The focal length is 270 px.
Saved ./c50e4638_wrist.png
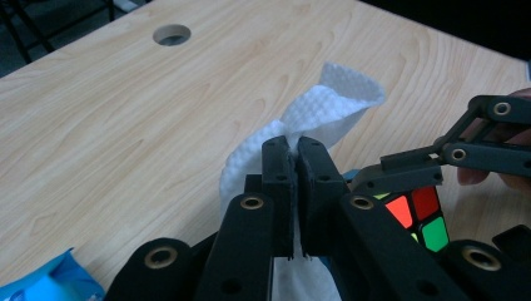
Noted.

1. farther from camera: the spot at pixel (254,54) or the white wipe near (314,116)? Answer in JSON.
{"estimate": "spot at pixel (254,54)"}
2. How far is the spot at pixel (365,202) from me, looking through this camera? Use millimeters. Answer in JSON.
{"estimate_mm": 71}
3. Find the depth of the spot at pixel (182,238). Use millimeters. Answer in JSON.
{"estimate_mm": 213}
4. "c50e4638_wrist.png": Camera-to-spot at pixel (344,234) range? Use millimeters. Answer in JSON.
{"estimate_mm": 67}
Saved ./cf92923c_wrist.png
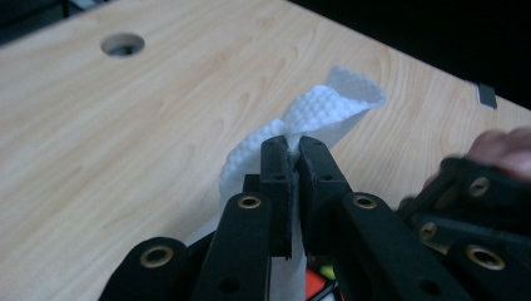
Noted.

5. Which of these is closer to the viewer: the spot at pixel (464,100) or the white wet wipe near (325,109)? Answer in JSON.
{"estimate": "white wet wipe near (325,109)"}
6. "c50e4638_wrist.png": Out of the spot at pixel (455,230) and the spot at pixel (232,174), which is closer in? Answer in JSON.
{"estimate": "spot at pixel (232,174)"}
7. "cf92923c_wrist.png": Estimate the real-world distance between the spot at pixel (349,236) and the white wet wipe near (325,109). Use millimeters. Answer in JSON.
{"estimate_mm": 74}
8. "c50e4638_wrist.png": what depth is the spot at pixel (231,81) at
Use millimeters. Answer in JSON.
{"estimate_mm": 315}
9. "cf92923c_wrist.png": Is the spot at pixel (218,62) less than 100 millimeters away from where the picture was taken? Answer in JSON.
{"estimate": false}
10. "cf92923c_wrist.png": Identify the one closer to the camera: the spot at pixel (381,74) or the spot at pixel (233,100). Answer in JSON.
{"estimate": "spot at pixel (233,100)"}
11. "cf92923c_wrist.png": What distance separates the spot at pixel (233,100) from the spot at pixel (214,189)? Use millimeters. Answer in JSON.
{"estimate_mm": 109}
